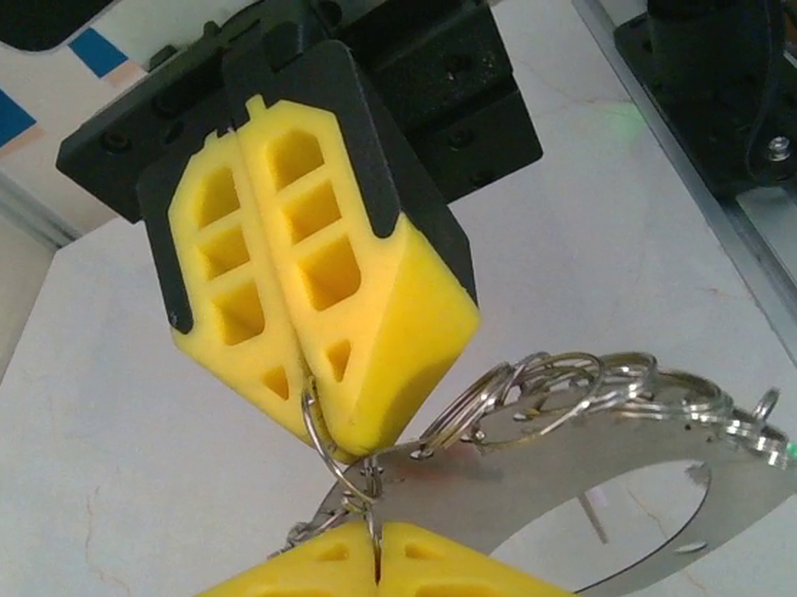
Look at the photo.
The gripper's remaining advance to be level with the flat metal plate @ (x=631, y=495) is 137 mm.
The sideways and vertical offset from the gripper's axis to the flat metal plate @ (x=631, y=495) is 118 mm right and 105 mm down.
